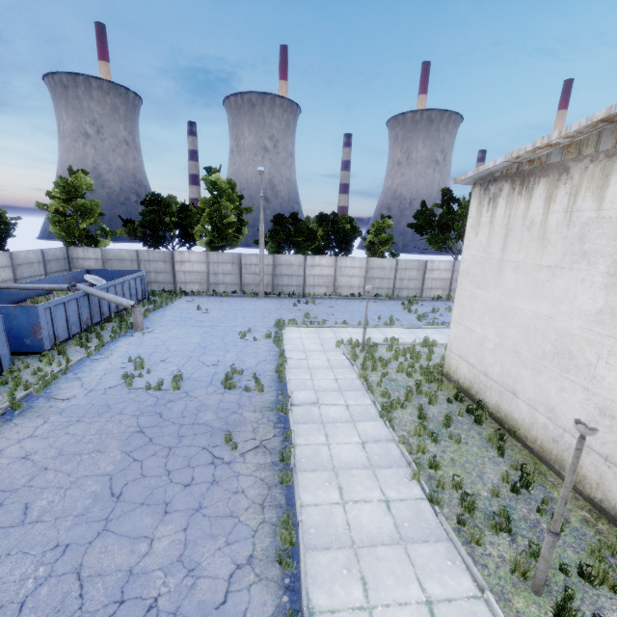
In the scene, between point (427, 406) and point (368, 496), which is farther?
point (427, 406)

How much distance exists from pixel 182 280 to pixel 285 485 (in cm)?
2383

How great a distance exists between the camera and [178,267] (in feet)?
89.5

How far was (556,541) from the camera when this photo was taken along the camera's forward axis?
5023mm

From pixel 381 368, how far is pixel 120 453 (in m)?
10.2

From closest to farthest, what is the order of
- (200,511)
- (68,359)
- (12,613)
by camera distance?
(12,613) → (200,511) → (68,359)

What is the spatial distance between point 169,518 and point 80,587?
1597 millimetres

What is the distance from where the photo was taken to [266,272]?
28.1 metres

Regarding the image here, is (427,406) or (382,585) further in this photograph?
(427,406)

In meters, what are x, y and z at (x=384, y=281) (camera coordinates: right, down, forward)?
(7.25, -2.63, 29.55)

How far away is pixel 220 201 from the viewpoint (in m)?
27.7

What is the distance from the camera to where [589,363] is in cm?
730

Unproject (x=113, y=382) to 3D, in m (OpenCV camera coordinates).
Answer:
(-7.41, 2.80, 11.70)

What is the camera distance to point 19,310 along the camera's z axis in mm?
13172

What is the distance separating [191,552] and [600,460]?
9.00 metres

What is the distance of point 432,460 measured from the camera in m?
8.45

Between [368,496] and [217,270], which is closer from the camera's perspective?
[368,496]

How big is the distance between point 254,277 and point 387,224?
49.7 feet

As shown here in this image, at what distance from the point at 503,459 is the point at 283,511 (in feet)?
20.6

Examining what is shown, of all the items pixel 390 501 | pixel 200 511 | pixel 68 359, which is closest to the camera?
pixel 200 511

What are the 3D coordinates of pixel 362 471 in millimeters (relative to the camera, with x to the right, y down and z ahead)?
(1372, 4190, 7910)

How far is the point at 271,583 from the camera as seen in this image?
534 centimetres

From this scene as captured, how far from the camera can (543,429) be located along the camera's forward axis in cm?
851
